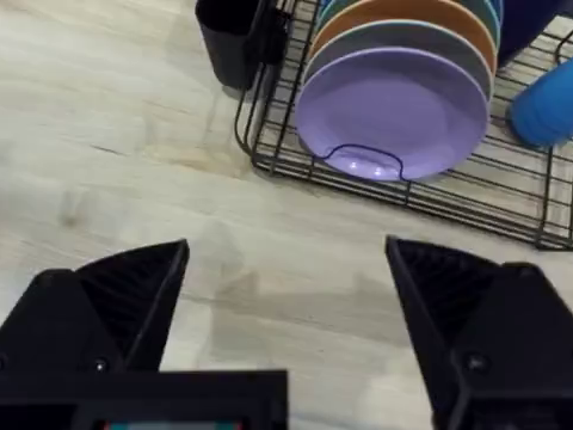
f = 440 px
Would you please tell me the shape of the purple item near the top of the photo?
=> It is round.
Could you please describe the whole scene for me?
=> A dark wire rack sits on a pale, wood-grained surface, holding a row of colourful plates with a light purple one in front. A black holder is attached at the rack's left side, and a bright blue item sits on its right. Two black gripper fingers reach in from the bottom of the view.
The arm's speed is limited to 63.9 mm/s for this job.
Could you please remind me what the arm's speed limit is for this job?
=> The arm's speed limit is 63.9 mm/s.
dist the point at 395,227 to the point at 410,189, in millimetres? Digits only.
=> 48
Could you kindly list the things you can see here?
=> I can see a wire rack, several colourful plates, a black holder, a bright blue item, a pale wood-grained surface and black gripper fingers.
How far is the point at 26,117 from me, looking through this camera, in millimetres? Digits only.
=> 463
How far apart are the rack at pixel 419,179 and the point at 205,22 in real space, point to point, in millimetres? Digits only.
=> 284
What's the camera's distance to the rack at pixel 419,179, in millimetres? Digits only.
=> 501
